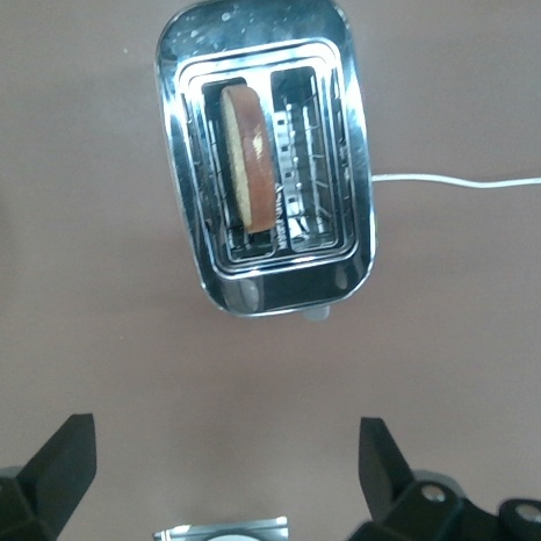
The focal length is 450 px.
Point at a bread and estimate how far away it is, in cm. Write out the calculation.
Position in the image: (247, 137)
Opposite edges: (238, 84), (262, 230)
Size in pixels = √((262 − 238)² + (230 − 84)²) = 148 px
True size ≈ 10.0 cm
Depth = focal length × true size / size in pixels = 450 × 10.0 / 148 = 30.4 cm
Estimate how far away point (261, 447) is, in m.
0.624
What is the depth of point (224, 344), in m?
0.583
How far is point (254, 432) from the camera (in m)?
0.617
